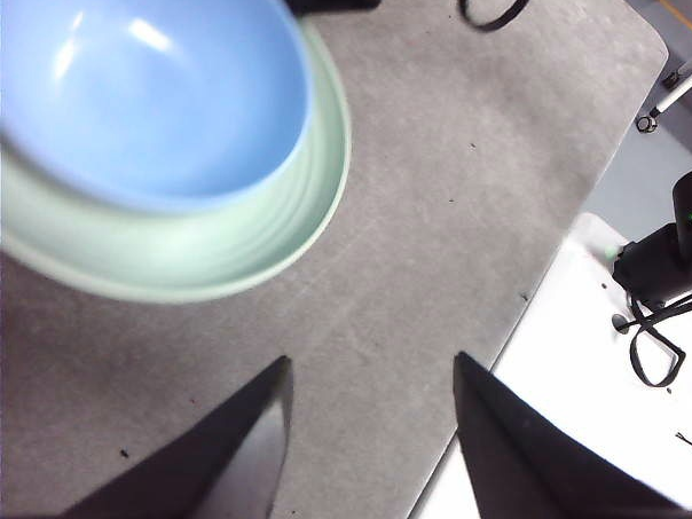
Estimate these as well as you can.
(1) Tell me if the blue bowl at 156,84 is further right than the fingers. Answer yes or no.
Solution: no
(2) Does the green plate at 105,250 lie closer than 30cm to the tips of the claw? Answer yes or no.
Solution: yes
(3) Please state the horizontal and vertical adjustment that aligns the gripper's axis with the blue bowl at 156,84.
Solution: 11.3cm to the left, 5.4cm up
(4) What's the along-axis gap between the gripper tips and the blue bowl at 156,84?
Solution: 17.6cm
